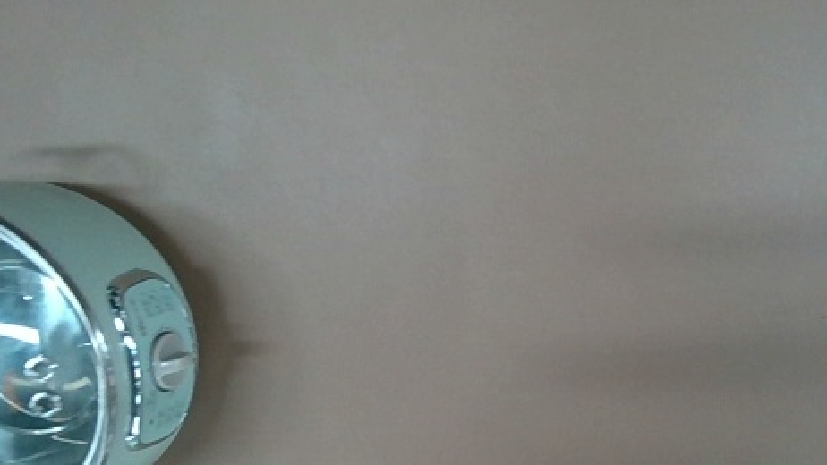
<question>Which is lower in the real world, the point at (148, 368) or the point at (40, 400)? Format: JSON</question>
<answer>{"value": "point at (40, 400)"}</answer>
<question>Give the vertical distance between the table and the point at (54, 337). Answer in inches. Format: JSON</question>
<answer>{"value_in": 2.7}</answer>
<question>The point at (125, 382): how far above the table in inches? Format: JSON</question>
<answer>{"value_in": 4.6}</answer>
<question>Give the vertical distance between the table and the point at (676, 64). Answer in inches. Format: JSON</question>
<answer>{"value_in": 0.0}</answer>
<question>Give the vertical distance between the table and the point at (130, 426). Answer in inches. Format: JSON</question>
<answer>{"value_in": 4.4}</answer>
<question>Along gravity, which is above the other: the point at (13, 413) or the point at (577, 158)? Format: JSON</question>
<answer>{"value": "point at (13, 413)"}</answer>
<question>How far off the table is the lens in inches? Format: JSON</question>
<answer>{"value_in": 21.3}</answer>
